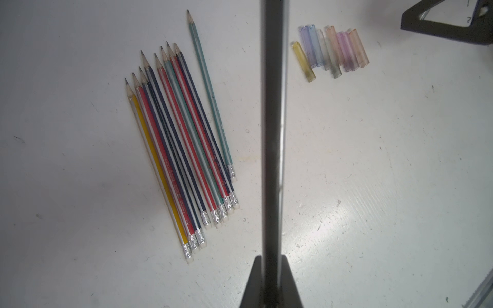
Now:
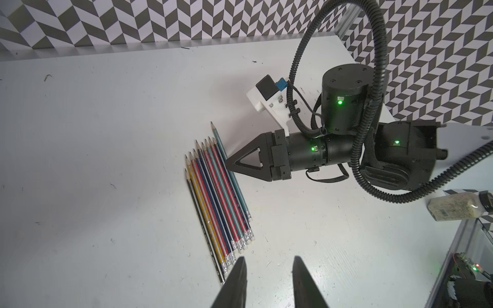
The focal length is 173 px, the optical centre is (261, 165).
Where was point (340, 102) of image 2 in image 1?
moved
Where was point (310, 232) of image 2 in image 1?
[331, 188]
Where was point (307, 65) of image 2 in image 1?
out of view
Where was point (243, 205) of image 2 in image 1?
[225, 156]
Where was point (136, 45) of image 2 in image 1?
out of view
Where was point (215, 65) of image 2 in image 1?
out of view
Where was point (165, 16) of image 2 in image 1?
out of view
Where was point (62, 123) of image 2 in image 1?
out of view
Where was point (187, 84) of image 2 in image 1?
out of view
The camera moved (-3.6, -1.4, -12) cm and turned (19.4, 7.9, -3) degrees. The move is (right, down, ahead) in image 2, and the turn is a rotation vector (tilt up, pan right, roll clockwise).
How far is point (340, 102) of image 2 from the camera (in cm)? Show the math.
Match in image 1: it moved, so can't triangulate
Depth ≈ 18.9 cm
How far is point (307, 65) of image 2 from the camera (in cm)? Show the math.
Match in image 1: out of view, so can't triangulate
Depth ≈ 51.1 cm
